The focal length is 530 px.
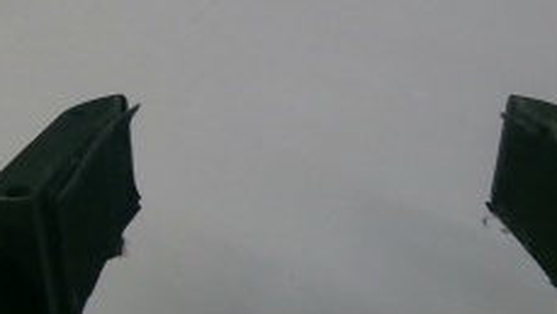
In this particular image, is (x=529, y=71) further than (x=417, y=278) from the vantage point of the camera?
Yes

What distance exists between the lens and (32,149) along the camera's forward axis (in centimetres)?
7.7

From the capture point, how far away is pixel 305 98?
209mm

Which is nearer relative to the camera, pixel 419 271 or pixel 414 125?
pixel 419 271

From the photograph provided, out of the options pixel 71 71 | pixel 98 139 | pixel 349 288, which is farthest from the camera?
pixel 71 71

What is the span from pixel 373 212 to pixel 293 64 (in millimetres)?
85

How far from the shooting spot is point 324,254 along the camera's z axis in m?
0.158

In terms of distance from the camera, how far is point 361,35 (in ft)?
0.785

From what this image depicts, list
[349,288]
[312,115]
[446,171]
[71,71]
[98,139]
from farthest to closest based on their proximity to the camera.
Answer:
1. [71,71]
2. [312,115]
3. [446,171]
4. [349,288]
5. [98,139]

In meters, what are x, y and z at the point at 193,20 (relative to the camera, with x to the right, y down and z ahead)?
(-0.042, -0.068, 0.257)

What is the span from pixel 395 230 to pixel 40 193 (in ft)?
0.387

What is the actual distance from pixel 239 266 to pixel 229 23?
137mm

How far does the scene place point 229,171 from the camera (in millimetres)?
184

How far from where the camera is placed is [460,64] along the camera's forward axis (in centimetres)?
21.9

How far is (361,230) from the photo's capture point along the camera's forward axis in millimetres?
163

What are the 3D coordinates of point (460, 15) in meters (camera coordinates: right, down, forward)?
(0.086, -0.066, 0.245)

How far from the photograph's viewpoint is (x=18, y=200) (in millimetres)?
64

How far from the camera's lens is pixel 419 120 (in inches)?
7.75

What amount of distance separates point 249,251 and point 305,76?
0.287 feet

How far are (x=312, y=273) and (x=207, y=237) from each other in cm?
3.4

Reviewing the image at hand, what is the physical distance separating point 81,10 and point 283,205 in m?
0.173

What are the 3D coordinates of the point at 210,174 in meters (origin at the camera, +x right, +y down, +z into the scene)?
(-0.024, 0.006, 0.184)

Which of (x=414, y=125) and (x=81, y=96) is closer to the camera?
(x=414, y=125)
